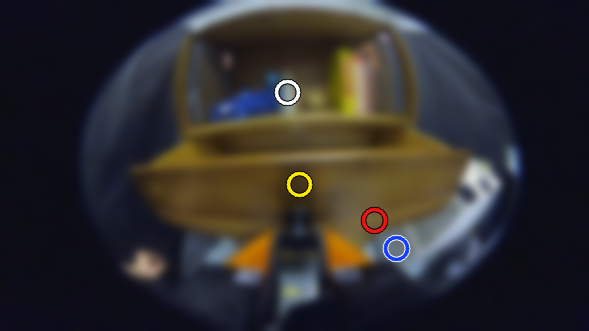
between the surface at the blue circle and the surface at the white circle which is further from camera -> surface at the white circle
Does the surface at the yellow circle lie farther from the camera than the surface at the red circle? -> no
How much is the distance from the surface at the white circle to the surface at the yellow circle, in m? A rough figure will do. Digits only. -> 0.54
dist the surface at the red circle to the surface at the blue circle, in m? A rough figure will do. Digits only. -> 0.44
